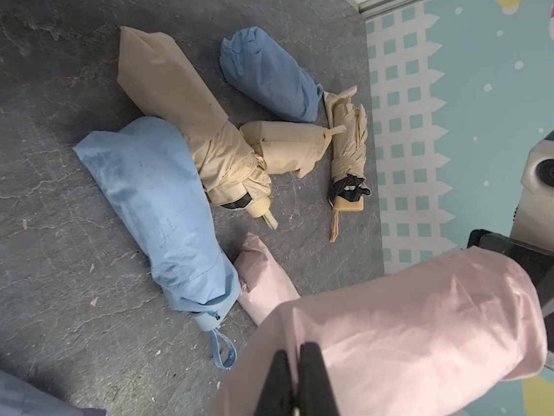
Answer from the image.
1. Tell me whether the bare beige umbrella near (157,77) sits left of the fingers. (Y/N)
Y
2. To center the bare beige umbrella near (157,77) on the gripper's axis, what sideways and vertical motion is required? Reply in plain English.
To center the bare beige umbrella near (157,77) on the tool axis, the gripper moves 10.2 cm to the left and 4.1 cm up.
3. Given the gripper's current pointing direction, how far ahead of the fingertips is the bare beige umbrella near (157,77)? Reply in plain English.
The approach-axis offset between the TCP and the bare beige umbrella near (157,77) is 19.6 cm.
